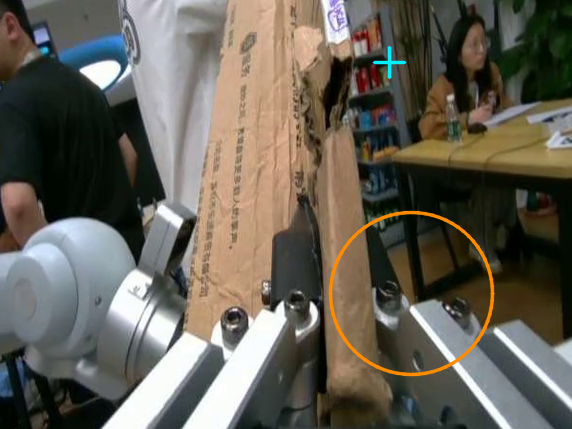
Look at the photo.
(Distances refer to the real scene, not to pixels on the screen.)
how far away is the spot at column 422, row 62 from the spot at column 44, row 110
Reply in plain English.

The direct distance between the spot at column 44, row 110 and the spot at column 422, row 62 works out to 331.8 centimeters.

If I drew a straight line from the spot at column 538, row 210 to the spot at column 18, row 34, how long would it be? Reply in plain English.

From the spot at column 538, row 210 to the spot at column 18, row 34 it is 306.7 centimeters.

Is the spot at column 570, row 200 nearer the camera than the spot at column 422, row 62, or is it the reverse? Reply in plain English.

The nearer to the camera, of the spot at column 570, row 200 and the spot at column 422, row 62, is the spot at column 570, row 200.

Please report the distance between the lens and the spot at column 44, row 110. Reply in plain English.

The photo places the spot at column 44, row 110 at a depth of 93.5 centimeters.

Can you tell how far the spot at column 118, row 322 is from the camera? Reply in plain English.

In camera coordinates, the spot at column 118, row 322 has a depth of 25.6 centimeters.

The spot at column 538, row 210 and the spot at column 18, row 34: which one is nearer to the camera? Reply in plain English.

Out of the spot at column 538, row 210 and the spot at column 18, row 34, closest to the camera is the spot at column 18, row 34.

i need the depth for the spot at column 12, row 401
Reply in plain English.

In camera coordinates, the spot at column 12, row 401 has a depth of 171.1 centimeters.

